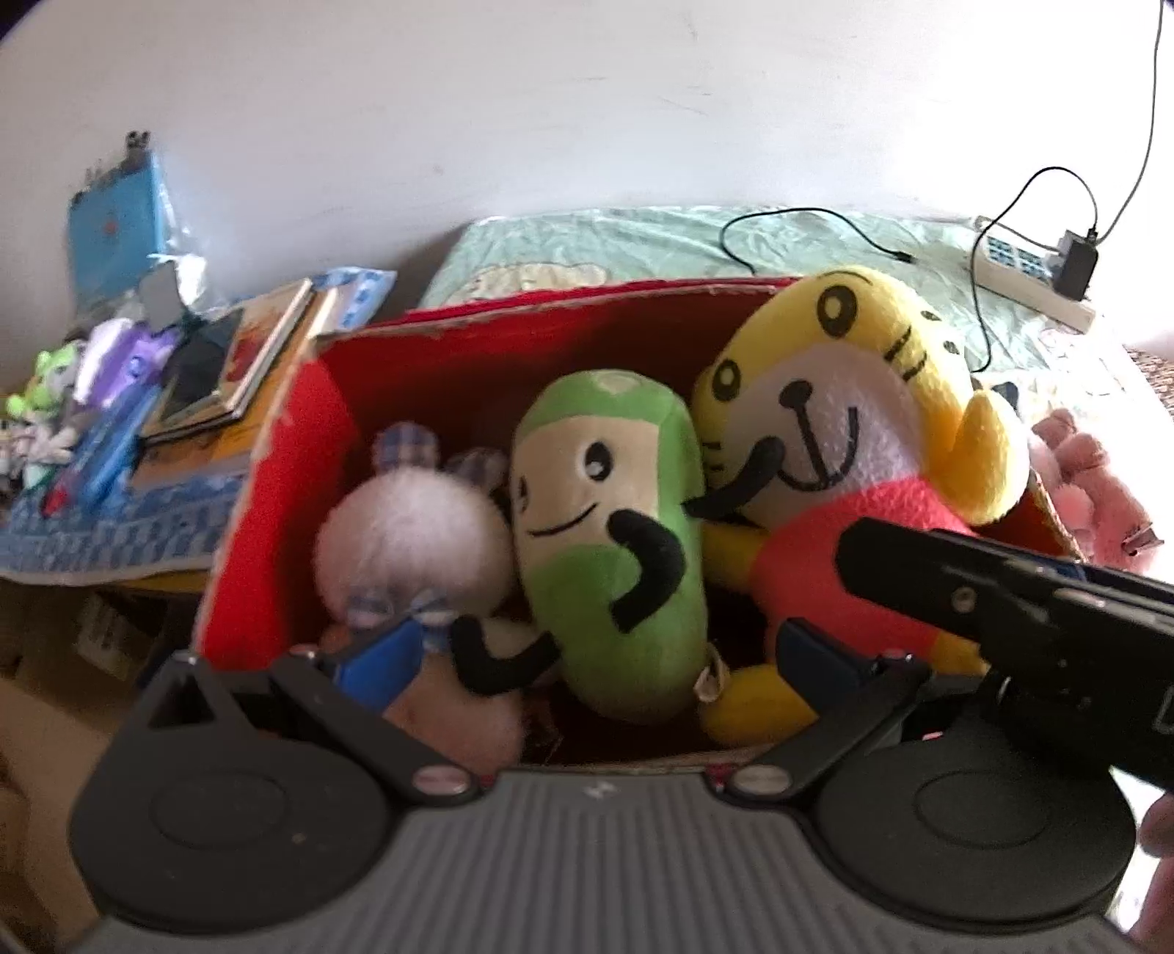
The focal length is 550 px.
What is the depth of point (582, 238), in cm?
53.3
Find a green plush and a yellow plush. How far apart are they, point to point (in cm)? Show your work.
Green plush: pixel (605, 468), depth ≈ 18.2 cm
Yellow plush: pixel (845, 369), depth ≈ 17.4 cm
Difference in the image plane ≈ 9.0 cm
Depth difference = 18.2 - 17.4 = 0.8 cm
Distance = √(difference in the image plane² + depth difference²) = √(9.0² + 0.8²) = 9.0 cm
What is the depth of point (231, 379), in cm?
40.3
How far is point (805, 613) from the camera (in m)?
0.175
